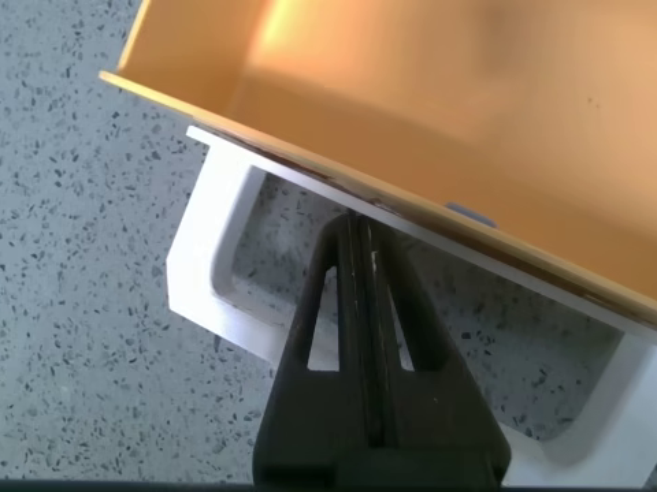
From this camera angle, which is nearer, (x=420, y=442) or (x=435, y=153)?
(x=420, y=442)

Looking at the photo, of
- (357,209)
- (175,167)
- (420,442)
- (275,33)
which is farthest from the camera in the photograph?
(275,33)

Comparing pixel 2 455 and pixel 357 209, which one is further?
pixel 2 455

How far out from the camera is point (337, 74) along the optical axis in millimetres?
208

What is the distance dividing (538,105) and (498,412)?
127mm

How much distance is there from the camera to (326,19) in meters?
0.211

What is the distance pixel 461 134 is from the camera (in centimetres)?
19.6

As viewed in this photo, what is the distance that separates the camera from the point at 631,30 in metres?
0.186

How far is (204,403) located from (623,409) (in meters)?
0.167

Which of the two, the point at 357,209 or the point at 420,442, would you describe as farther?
the point at 357,209

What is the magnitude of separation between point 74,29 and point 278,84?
89 mm

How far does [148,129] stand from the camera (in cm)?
18.2

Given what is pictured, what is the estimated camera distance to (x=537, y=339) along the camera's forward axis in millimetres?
156

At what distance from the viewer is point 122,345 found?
0.608 ft

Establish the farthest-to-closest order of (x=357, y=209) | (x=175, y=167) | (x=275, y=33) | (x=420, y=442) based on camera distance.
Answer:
1. (x=275, y=33)
2. (x=175, y=167)
3. (x=357, y=209)
4. (x=420, y=442)

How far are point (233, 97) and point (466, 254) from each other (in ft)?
0.423

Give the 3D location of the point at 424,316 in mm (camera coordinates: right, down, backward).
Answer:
(26, 19, -121)

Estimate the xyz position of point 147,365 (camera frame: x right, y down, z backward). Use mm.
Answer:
(-76, 50, -183)

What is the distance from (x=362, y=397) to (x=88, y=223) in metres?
0.147

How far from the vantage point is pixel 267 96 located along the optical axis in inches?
8.23

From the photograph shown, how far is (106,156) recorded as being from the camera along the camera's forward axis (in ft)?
0.608

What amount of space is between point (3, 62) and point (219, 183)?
109mm

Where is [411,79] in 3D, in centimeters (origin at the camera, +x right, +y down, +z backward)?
(3.7, -7.5, -20.1)
